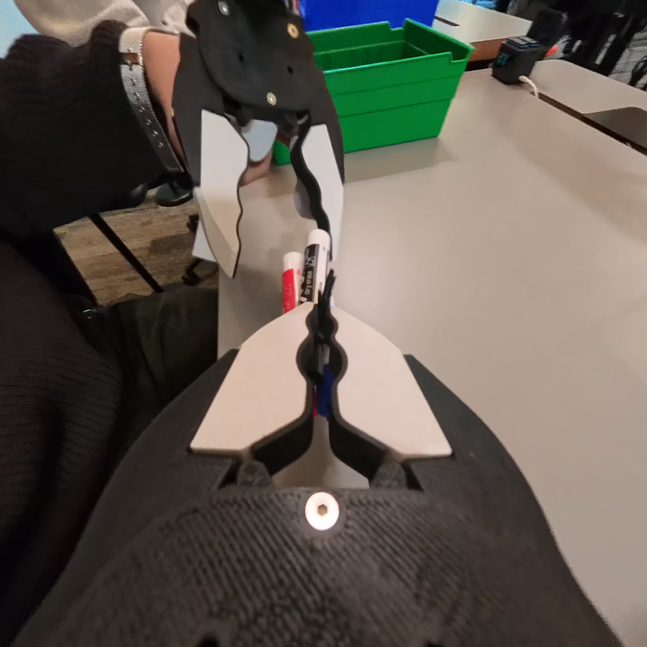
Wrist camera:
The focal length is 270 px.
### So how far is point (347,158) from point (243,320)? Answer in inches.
12.4 in

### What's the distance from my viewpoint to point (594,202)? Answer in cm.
32.3 cm

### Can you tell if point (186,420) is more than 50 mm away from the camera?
yep

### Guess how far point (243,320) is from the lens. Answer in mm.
253 mm

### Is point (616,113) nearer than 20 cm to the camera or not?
nope

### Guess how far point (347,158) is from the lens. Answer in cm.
41.2 cm

